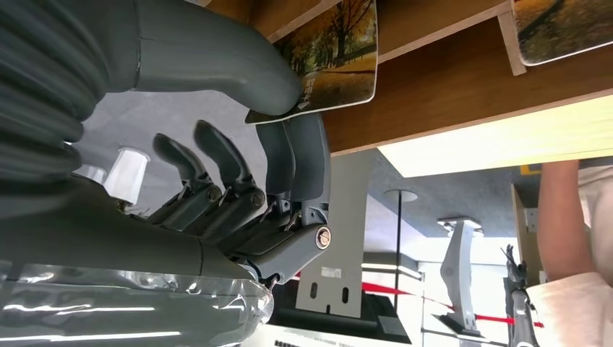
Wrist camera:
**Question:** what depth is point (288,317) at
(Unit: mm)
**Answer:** About 678 mm.

